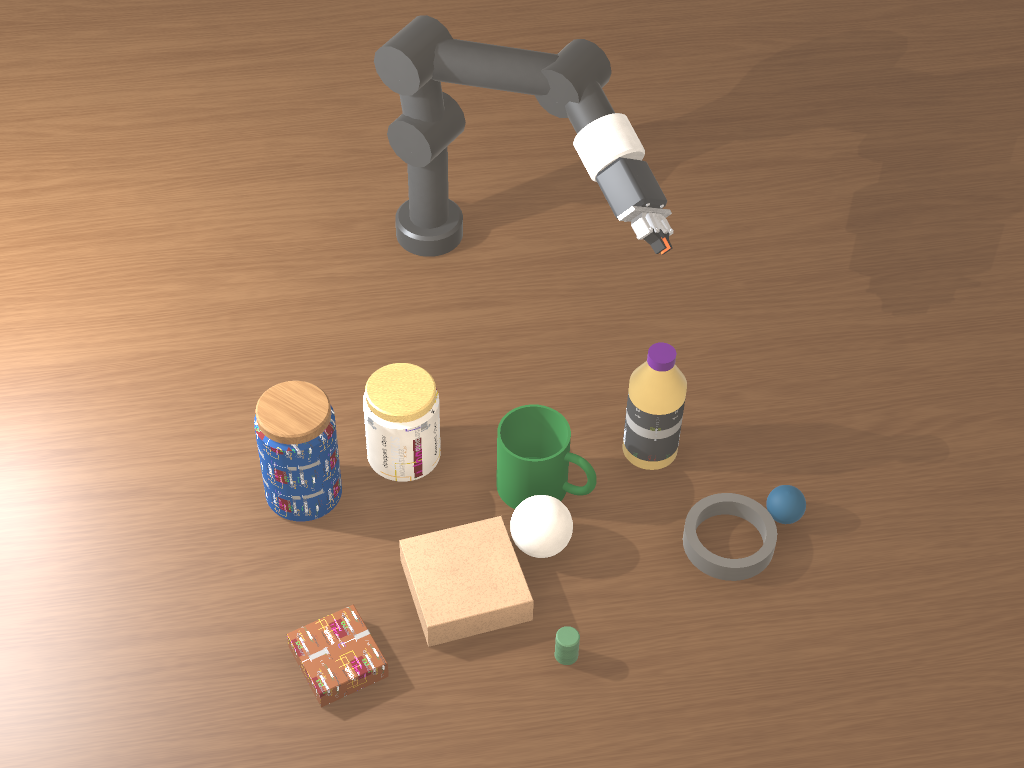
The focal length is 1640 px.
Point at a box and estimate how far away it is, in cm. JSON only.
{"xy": [337, 655], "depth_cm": 164.2}
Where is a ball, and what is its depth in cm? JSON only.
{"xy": [786, 504], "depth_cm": 176.1}
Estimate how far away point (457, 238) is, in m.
2.052
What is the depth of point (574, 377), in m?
1.926
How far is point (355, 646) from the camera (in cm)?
164.9
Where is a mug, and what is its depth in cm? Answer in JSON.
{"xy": [537, 442], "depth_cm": 182.1}
